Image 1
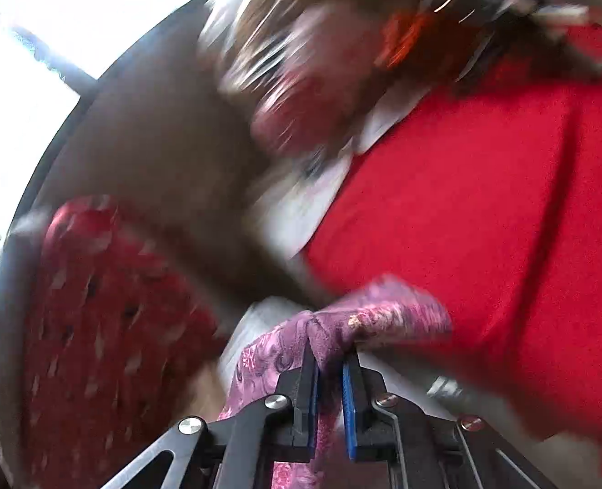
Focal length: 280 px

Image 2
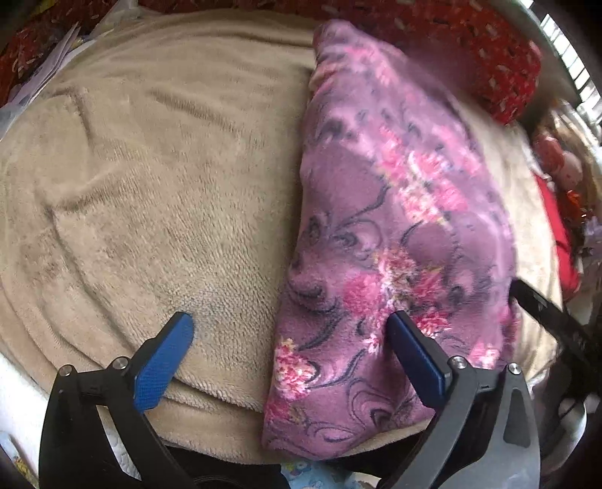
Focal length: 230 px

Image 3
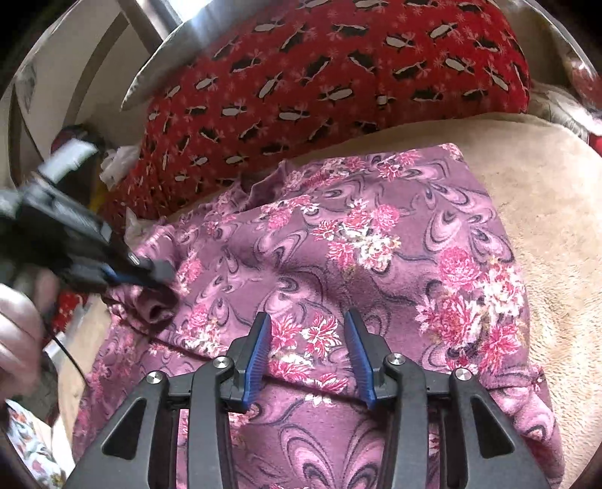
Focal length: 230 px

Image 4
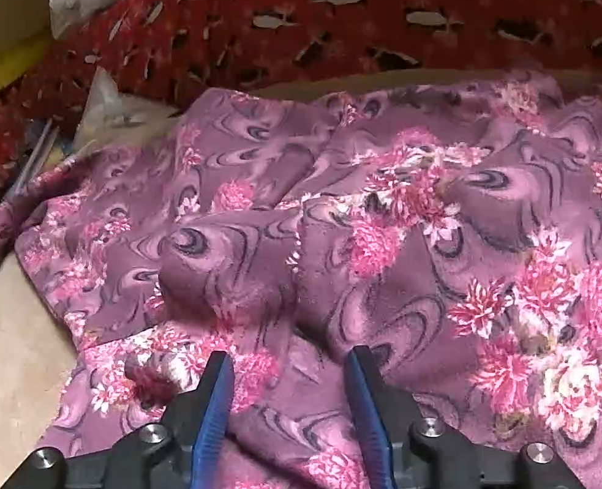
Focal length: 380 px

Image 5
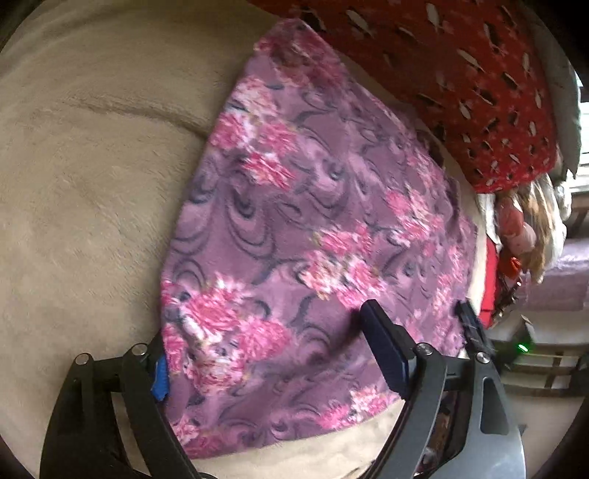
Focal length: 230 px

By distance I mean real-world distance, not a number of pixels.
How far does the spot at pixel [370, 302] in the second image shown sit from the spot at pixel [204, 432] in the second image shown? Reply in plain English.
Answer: Roughly 4 inches in a straight line.
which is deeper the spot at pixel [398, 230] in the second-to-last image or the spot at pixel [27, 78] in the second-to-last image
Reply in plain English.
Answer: I'd go with the spot at pixel [27, 78] in the second-to-last image.
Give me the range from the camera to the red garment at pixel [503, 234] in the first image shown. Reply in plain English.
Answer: 6 inches from the camera.
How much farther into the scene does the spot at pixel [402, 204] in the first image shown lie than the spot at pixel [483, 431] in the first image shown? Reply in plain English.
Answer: 7 inches.
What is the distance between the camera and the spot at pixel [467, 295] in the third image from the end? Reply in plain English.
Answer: I'd estimate 3 inches.
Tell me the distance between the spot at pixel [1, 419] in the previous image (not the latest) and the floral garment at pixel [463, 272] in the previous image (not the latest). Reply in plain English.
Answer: About 9 inches apart.
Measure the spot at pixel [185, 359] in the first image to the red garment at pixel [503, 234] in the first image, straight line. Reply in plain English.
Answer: roughly 17 inches
